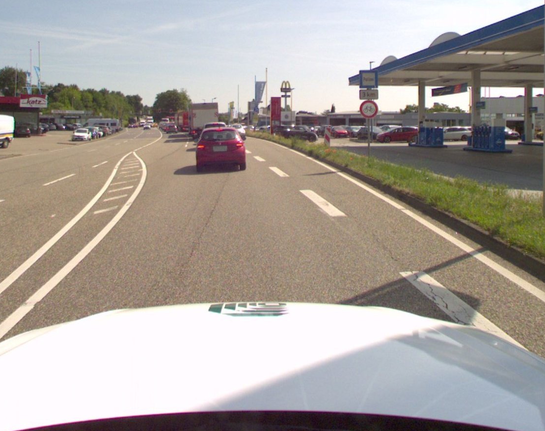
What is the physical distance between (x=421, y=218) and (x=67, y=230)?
17.7 ft

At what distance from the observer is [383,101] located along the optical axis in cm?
1509

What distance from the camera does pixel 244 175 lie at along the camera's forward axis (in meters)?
14.4

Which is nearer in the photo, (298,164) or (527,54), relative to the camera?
(298,164)

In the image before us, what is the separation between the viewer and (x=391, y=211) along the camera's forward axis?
321 inches

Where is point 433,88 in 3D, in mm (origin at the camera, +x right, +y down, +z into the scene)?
(12072, -9574, 35900)

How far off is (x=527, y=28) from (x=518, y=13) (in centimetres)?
76

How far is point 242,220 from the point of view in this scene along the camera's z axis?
7.59 m

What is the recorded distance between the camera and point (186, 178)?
554 inches

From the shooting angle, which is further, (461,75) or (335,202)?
(461,75)

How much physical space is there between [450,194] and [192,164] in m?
12.8

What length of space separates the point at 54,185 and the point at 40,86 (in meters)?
53.0

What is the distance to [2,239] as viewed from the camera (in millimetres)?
6811

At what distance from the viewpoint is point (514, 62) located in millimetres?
26116

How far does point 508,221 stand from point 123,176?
11928mm

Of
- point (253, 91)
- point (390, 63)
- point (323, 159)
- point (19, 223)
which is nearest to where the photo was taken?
point (19, 223)

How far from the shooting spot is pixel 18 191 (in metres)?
12.2

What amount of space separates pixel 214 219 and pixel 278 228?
1164 millimetres

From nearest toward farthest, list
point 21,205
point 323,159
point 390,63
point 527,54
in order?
1. point 21,205
2. point 323,159
3. point 527,54
4. point 390,63

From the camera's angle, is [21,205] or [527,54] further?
[527,54]

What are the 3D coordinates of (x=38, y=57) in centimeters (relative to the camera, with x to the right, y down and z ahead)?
(-3046, -1991, 5707)

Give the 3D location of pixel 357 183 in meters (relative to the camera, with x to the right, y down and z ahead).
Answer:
(2.02, -0.83, 11.81)

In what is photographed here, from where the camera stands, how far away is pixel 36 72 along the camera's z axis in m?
56.2
